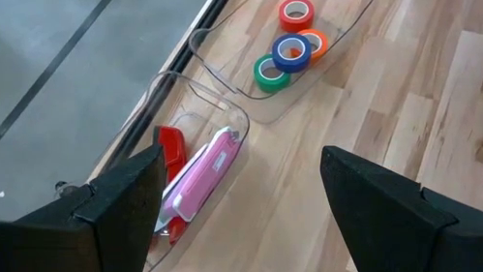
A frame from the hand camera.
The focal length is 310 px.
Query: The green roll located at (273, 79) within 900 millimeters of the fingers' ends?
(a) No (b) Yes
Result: b
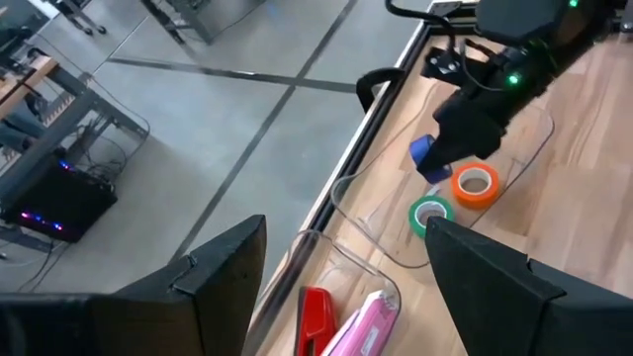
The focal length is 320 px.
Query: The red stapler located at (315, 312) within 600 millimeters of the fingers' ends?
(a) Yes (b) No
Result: a
